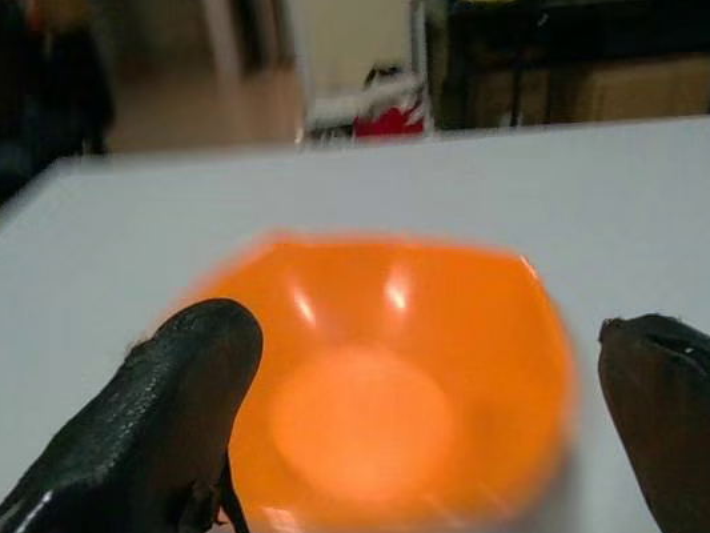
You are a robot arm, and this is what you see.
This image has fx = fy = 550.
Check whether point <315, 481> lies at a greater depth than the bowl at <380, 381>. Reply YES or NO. NO
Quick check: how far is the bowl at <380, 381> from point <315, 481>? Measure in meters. The real-world distance between the bowl at <380, 381> and point <315, 481> is approximately 0.069 m.
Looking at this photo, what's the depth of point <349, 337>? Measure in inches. The distance between the lens and point <349, 337> is 12.5 in.
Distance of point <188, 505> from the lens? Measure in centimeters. From the lens, point <188, 505> is about 7.1 cm away.
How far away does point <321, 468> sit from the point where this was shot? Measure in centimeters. Seen from the camera, point <321, 468> lies at a depth of 25.6 cm.
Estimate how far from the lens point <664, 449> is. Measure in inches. The camera sees point <664, 449> at a depth of 3.0 in.
